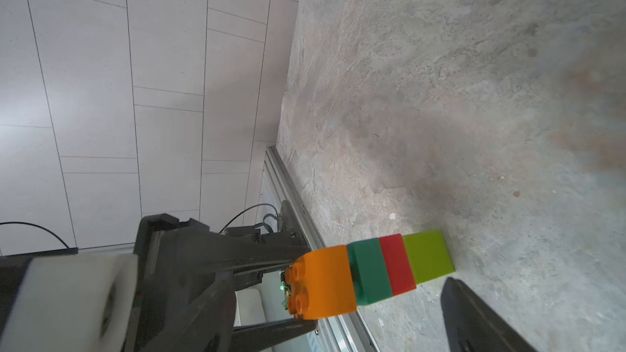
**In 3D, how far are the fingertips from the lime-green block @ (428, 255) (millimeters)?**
About 116 mm.

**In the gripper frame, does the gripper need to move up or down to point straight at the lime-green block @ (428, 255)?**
Down.

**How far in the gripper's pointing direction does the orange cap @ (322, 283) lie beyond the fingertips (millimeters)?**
About 31 mm.

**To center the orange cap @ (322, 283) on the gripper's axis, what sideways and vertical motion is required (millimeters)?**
Left 9 mm, down 40 mm.

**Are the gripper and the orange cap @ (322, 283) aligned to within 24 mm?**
No.

